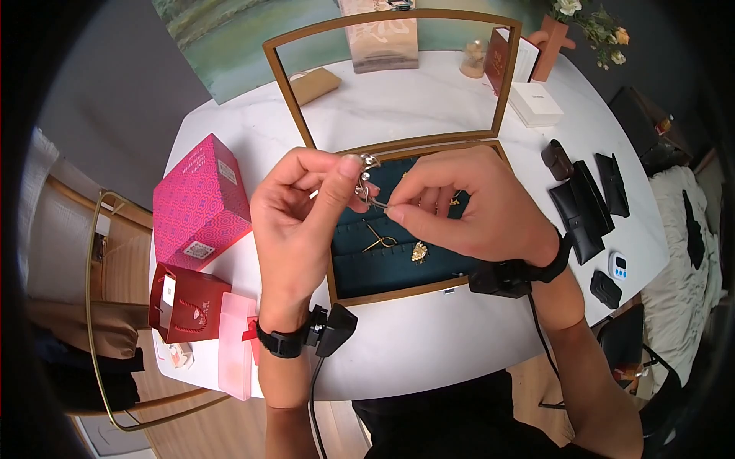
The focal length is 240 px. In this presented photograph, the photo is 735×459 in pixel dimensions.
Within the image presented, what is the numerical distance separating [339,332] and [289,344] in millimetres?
51

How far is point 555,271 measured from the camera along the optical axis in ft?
0.533

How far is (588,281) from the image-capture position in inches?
13.11

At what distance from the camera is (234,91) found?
531 mm

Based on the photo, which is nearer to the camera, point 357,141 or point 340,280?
point 340,280

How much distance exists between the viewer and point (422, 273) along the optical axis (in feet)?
1.192

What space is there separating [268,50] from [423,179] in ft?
0.860

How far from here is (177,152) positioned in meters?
0.534

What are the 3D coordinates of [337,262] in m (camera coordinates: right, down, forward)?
(-0.066, 0.041, 0.368)

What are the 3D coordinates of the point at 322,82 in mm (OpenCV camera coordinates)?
(-137, -378, 475)

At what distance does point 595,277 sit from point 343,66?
0.816m

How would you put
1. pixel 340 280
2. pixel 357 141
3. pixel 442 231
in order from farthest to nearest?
1. pixel 357 141
2. pixel 340 280
3. pixel 442 231

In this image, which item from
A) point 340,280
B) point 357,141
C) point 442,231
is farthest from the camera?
point 357,141

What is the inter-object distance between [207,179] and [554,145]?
2.250ft

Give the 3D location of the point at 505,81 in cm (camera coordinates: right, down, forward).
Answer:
(20.7, -25.5, 28.3)

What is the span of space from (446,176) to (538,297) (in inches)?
8.70

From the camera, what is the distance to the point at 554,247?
0.153 m

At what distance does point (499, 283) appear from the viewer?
0.184 m

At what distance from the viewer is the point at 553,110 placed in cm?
37.7

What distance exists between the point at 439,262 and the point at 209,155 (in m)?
0.473

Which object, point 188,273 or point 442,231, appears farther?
point 188,273

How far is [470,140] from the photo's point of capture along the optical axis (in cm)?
39.7
